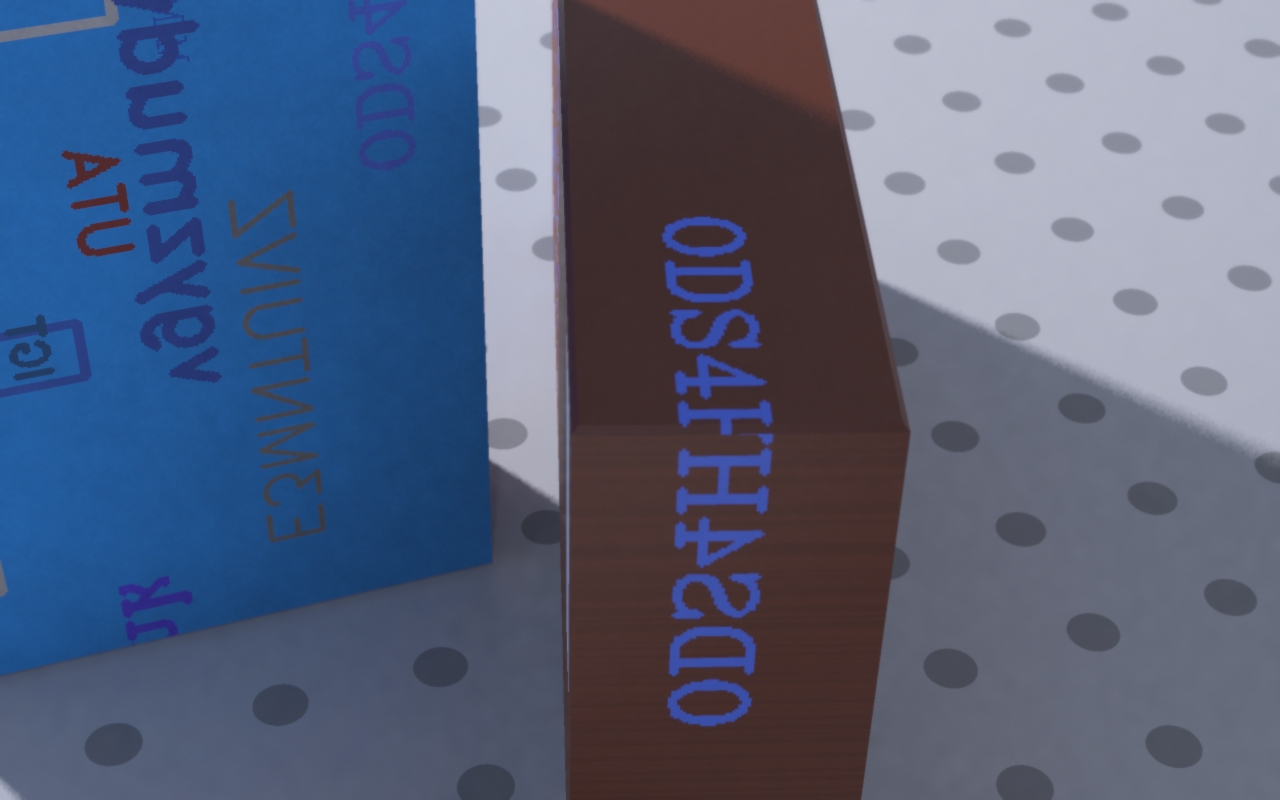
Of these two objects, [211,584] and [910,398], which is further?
[910,398]

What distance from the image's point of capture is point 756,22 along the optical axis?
0.292 m

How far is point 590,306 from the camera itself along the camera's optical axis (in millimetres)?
242

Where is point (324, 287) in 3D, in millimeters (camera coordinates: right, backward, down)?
(-44, -301, -16)

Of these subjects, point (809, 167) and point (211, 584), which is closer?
point (809, 167)

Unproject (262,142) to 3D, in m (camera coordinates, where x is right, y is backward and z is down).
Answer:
(-0.050, -0.283, -0.034)

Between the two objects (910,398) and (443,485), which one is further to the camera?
(910,398)

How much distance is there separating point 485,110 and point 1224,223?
15.3 cm

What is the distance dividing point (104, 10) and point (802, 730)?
123 mm

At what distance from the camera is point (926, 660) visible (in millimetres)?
333

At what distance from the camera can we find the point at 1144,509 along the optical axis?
361 millimetres

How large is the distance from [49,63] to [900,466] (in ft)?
0.387

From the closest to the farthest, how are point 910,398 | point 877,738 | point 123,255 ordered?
point 123,255, point 877,738, point 910,398

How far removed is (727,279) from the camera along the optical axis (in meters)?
0.246

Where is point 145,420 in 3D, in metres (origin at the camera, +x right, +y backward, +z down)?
(-0.070, -0.305, 0.003)

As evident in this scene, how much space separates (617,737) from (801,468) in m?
0.047

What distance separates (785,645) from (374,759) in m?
0.091

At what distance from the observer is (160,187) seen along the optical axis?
28.2 centimetres

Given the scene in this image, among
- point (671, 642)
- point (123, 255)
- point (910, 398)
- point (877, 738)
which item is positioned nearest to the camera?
point (671, 642)

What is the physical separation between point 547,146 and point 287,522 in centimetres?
14.1

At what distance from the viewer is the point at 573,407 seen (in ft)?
0.751

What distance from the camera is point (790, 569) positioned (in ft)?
0.786

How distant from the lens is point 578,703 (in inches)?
9.93
